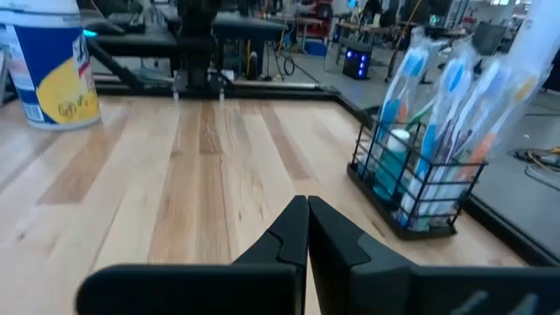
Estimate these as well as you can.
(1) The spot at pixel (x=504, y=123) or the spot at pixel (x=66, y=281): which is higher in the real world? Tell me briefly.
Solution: It's the spot at pixel (x=504, y=123).
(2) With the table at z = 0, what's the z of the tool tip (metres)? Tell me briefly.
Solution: The drop is 0.163 meters.
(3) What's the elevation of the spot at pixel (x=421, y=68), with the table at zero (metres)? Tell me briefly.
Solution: It's 0.177 meters up.
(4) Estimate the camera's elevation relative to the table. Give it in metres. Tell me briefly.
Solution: The camera is at 0.232 meters.
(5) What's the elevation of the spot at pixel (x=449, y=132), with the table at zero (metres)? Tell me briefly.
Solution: Its height is 0.130 meters.
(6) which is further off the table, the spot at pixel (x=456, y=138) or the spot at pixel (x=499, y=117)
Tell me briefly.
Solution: The spot at pixel (x=499, y=117) is higher.
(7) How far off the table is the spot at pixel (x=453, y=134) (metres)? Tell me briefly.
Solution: Its height is 0.128 meters.
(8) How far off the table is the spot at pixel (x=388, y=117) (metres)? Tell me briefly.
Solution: It's 0.110 meters up.
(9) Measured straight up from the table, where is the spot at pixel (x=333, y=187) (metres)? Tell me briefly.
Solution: Its height is 0.000 meters.
